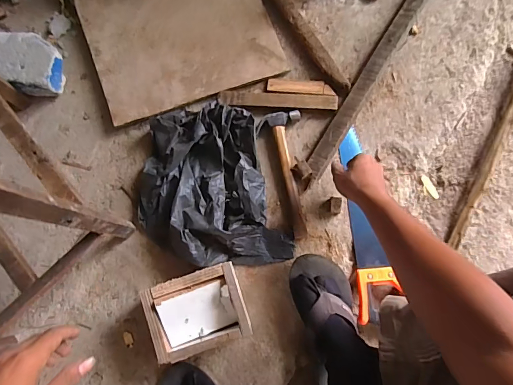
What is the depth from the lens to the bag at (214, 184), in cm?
68.5
